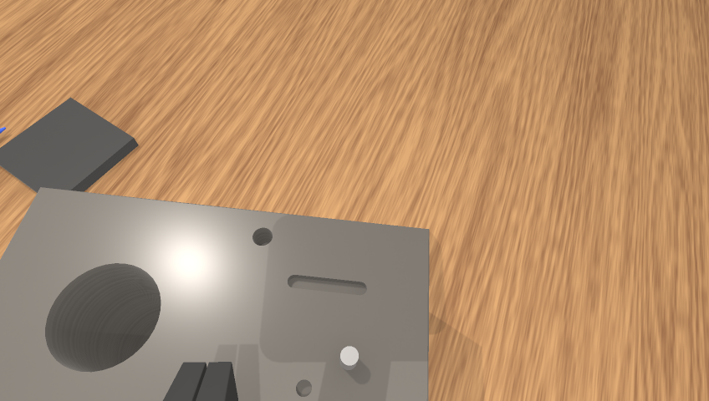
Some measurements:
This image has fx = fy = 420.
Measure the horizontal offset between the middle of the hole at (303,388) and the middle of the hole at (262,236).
~5.1 centimeters
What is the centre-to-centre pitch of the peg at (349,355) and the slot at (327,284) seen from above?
~2.5 centimeters
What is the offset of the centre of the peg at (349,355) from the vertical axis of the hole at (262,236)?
~5.0 centimeters
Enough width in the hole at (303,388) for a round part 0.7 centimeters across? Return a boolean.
false
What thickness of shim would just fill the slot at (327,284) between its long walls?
~0.5 centimeters
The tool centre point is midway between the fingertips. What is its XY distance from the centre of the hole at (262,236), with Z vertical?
~4.9 centimeters
